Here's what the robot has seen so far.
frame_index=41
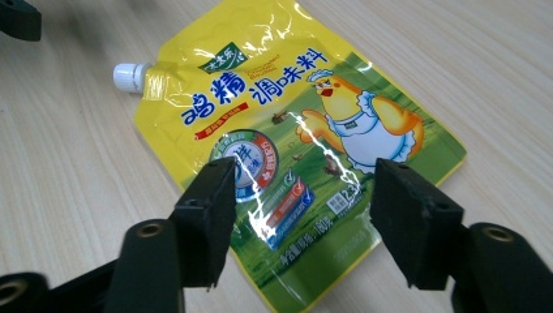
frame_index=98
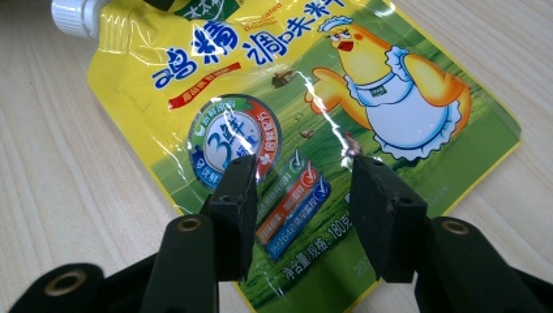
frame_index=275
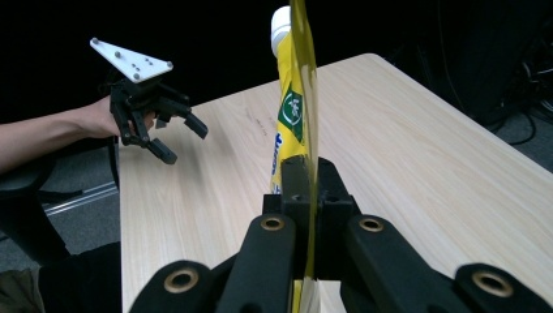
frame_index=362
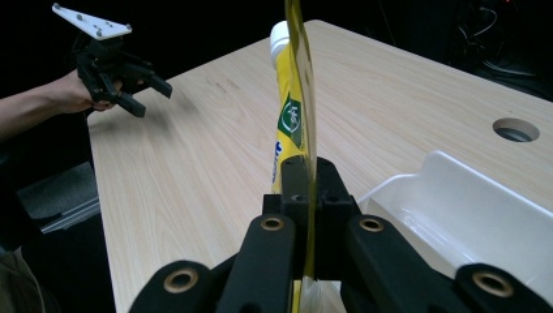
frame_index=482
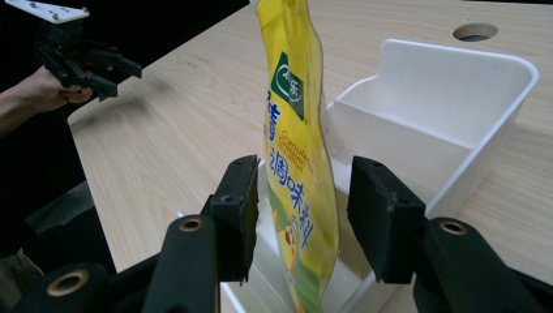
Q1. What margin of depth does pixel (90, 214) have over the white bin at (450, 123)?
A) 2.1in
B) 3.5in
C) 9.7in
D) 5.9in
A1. C)

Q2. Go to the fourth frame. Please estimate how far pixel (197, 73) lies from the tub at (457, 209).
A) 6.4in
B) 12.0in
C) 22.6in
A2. C)

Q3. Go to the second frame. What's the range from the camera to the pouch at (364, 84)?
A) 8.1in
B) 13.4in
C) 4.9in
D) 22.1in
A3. C)

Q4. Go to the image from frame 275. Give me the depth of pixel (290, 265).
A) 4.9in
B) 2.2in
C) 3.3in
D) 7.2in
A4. B)

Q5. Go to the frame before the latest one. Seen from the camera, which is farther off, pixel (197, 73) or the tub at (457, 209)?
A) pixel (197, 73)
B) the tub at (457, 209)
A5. A)

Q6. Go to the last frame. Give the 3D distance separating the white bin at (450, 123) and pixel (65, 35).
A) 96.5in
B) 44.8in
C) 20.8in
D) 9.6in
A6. C)

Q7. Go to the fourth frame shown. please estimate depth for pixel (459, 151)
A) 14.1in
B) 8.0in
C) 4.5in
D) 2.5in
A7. A)

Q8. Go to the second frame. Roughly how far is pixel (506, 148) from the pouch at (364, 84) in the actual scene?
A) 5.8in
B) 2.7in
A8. B)

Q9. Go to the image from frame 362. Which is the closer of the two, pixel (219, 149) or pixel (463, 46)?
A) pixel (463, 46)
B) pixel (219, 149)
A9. B)

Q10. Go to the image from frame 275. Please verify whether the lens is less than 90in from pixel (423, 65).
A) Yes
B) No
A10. A)

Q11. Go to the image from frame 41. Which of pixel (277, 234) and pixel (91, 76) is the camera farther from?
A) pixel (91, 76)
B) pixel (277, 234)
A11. A)

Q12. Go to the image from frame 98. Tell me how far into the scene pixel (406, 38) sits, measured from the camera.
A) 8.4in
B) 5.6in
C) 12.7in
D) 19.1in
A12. B)

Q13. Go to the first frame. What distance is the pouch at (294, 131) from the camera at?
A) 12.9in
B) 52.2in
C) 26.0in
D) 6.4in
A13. D)

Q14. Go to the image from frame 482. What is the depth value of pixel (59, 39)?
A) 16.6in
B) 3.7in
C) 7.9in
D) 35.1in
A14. A)

